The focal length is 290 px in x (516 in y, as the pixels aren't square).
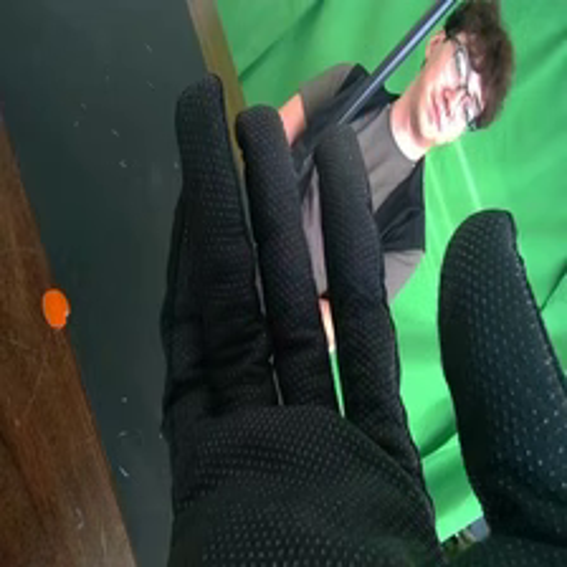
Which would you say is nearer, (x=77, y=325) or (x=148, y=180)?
(x=77, y=325)

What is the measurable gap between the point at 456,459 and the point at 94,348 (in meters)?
1.844

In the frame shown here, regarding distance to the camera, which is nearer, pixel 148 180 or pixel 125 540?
pixel 125 540

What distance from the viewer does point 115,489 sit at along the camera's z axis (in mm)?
157

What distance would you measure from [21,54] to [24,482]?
150 millimetres

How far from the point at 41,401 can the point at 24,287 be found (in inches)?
1.39

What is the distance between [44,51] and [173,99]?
13.1 centimetres

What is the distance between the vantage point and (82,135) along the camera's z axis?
0.201m

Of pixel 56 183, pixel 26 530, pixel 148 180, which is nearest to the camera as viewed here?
pixel 26 530

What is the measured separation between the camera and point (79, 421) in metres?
0.151

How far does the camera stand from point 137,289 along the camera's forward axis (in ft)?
0.676

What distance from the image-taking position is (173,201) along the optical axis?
10.52 inches

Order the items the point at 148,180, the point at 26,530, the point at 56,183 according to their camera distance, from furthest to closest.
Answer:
the point at 148,180, the point at 56,183, the point at 26,530

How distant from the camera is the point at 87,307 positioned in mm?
171

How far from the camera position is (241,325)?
86 millimetres

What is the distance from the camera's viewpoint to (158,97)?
0.954 ft

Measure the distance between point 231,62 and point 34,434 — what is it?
48.3cm

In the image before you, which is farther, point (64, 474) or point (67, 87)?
point (67, 87)

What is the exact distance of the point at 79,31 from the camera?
0.735 feet

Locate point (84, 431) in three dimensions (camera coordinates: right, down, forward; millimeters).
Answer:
(-108, 45, 152)

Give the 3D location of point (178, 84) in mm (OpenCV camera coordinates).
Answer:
(-126, -130, 333)

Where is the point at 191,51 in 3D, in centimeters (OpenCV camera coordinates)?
(-12.9, -17.5, 38.4)

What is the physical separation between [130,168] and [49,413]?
4.99 inches
